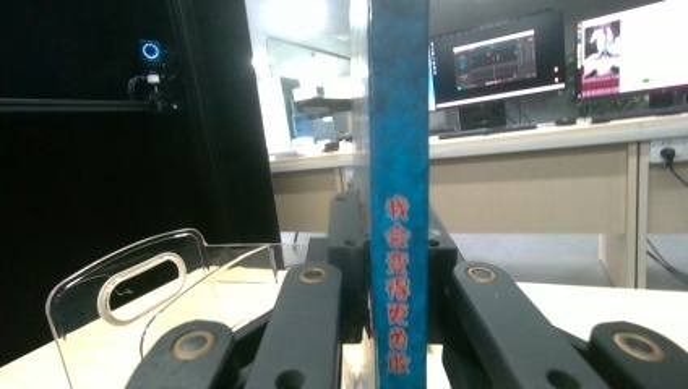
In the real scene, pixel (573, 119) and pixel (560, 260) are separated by 2.7 feet, point to point.
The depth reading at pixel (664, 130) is 3.7 feet.
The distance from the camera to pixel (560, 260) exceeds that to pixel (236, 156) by 1.1 feet.
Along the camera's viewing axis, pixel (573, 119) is 4.9 feet out.
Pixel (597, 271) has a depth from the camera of 5.6 feet.
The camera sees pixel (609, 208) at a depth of 4.2 feet.
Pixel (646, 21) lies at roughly 4.4 feet from the camera.
